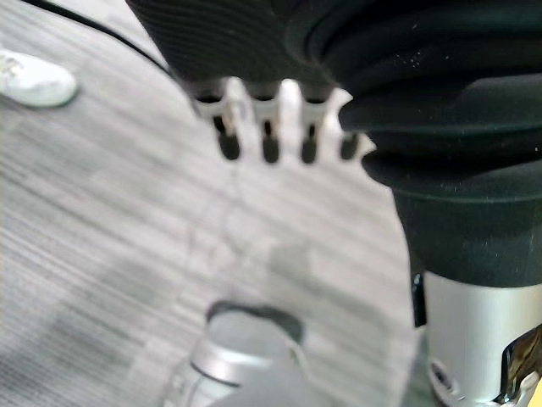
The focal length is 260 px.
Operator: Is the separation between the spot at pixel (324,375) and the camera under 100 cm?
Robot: Yes.
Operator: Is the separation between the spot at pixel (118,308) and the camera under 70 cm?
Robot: Yes.
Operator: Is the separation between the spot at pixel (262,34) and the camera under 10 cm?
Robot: Yes.
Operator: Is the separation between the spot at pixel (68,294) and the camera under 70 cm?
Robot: Yes.
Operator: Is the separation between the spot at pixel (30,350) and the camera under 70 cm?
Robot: Yes.
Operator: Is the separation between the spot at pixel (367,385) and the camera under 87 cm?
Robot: Yes.
